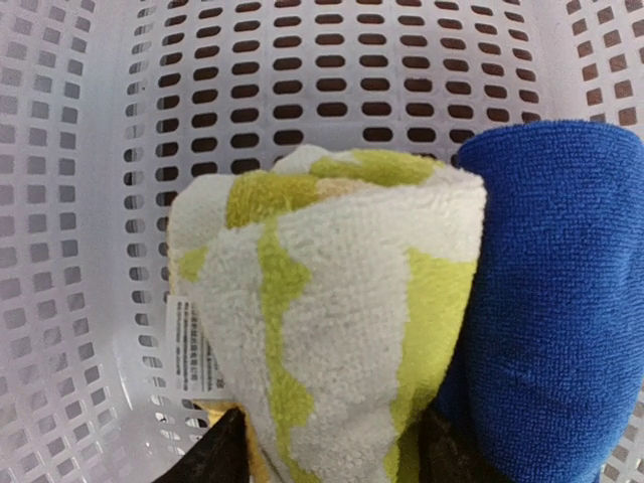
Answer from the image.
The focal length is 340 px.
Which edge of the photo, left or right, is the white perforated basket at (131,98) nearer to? Left
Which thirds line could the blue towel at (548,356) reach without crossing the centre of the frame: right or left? Right
